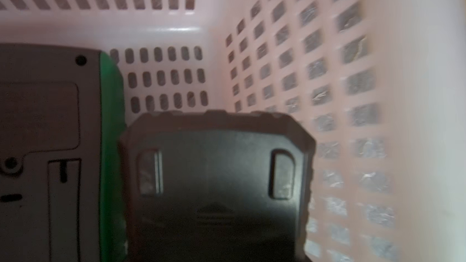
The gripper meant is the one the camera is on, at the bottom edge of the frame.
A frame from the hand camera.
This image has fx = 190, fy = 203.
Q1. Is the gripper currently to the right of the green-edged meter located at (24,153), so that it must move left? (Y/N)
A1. Y.

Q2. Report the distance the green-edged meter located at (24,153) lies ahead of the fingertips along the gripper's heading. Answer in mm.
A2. 12

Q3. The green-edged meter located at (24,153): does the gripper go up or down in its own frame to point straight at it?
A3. up

